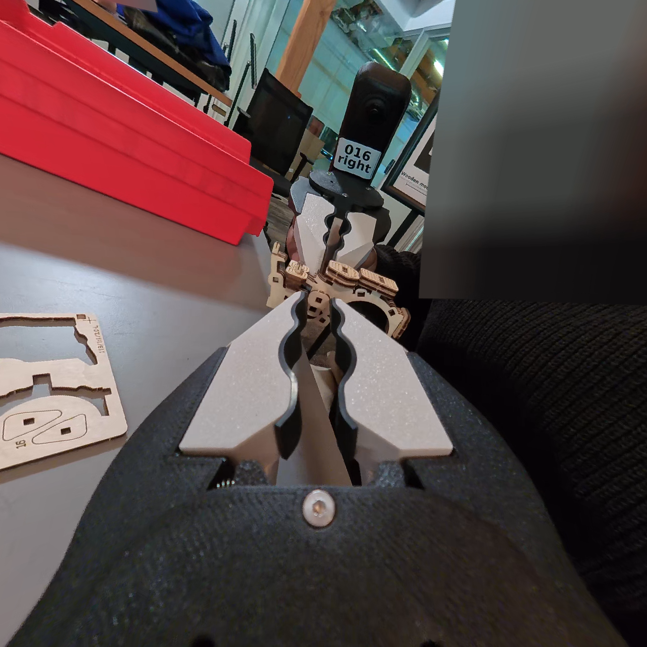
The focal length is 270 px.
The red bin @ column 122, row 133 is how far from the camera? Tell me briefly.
The depth of the red bin @ column 122, row 133 is 258 millimetres.
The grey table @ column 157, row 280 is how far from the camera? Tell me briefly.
The depth of the grey table @ column 157, row 280 is 241 millimetres.
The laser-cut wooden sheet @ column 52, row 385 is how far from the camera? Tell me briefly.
The depth of the laser-cut wooden sheet @ column 52, row 385 is 137 millimetres.
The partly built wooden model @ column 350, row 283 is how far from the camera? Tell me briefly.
The depth of the partly built wooden model @ column 350, row 283 is 152 millimetres.
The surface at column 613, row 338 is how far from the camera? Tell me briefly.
The depth of the surface at column 613, row 338 is 155 millimetres.
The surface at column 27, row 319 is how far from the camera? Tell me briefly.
The depth of the surface at column 27, row 319 is 156 millimetres.
